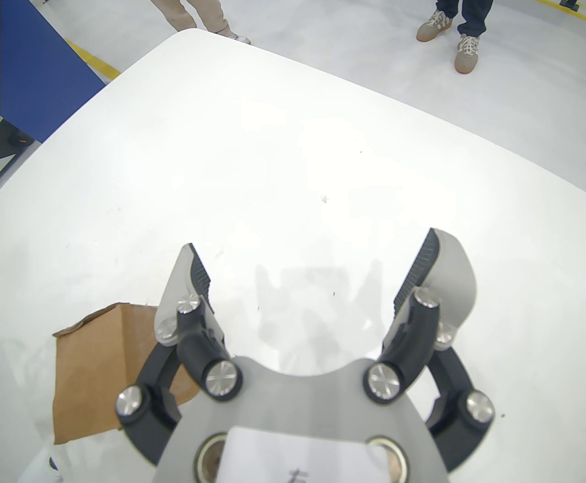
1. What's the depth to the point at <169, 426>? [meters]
The depth is 0.059 meters.
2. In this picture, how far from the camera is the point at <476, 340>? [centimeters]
Estimated at 18.7 centimeters.
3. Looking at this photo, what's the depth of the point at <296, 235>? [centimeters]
24.5 centimeters or so.
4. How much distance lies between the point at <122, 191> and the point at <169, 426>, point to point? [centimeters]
Roughly 34.1 centimeters.
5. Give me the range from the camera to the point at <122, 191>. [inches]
Its depth is about 11.9 inches.
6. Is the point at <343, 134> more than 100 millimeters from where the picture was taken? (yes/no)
yes
